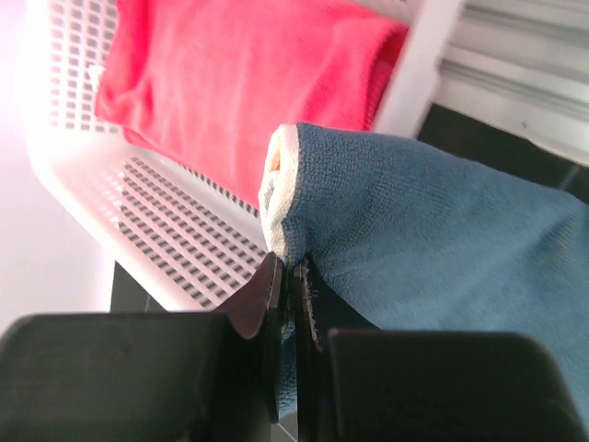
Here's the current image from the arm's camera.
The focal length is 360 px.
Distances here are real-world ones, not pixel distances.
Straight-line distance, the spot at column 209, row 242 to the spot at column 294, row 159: 21.4cm.
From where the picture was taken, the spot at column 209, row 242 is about 30.4cm away.
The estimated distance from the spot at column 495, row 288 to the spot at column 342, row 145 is 8.8cm.
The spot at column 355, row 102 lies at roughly 23.0cm from the camera.
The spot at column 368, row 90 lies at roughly 22.5cm from the camera.
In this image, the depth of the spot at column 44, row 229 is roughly 43.7cm.
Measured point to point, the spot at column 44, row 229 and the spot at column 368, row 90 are 42.3cm apart.
